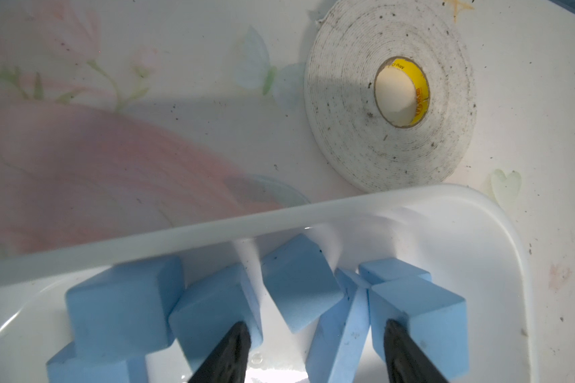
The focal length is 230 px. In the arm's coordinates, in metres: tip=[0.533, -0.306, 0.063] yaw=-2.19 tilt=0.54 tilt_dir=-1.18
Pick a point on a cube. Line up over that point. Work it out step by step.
Cube: at (301, 284)
Spot straight below the gripper: (308, 312)
Offset right in the picture ≈ -0.003 m
Offset up in the picture ≈ 0.013 m
Picture right, in the arm's axes = (cos(yaw), sin(yaw)) = (cos(-2.19), sin(-2.19)) = (-0.580, -0.814)
Picture up, in the arm's axes = (-sin(yaw), cos(yaw)) = (0.814, -0.580)
Move = offset right * picture right + offset up * picture up = -0.003 * (-0.580, -0.814) + 0.013 * (0.814, -0.580) = (0.012, -0.005) m
Target = tip + move = (0.533, -0.306) + (0.012, -0.005) = (0.545, -0.311) m
Distance to move = sqrt(0.012^2 + (-0.005)^2) = 0.013 m
Already lined up (within 0.02 m)? 0.013 < 0.02, so yes
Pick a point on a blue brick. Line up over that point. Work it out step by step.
Blue brick: at (119, 306)
Spot straight below the gripper: (308, 312)
Offset right in the picture ≈ -0.075 m
Offset up in the picture ≈ 0.012 m
Picture right, in the arm's axes = (cos(yaw), sin(yaw)) = (cos(-2.19), sin(-2.19)) = (-0.580, -0.814)
Picture up, in the arm's axes = (-sin(yaw), cos(yaw)) = (0.814, -0.580)
Move = offset right * picture right + offset up * picture up = -0.075 * (-0.580, -0.814) + 0.012 * (0.814, -0.580) = (0.053, 0.054) m
Target = tip + move = (0.533, -0.306) + (0.053, 0.054) = (0.586, -0.252) m
Distance to move = sqrt(0.053^2 + 0.054^2) = 0.076 m
Already lined up (within 0.02 m)? 0.076 >= 0.02, so no
